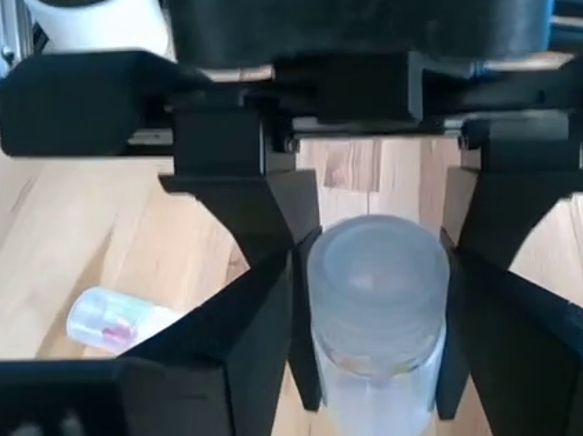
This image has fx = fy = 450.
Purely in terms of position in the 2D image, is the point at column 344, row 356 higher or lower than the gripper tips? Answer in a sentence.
In the 2D image, the point at column 344, row 356 appears lower than the gripper tips.
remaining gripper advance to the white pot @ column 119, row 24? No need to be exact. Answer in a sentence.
The gripper's remaining advance to be level with the white pot is 11 inches.
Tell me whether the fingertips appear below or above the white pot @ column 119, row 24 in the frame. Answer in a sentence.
In the frame, the fingertips are below the white pot @ column 119, row 24.
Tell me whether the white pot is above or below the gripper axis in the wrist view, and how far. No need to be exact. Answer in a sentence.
To bring the jaws onto the white pot vertically in the wrist view, the gripper should travel 2 inches up.
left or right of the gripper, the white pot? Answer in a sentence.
Aligning the TCP with the white pot requires a shift to the left.
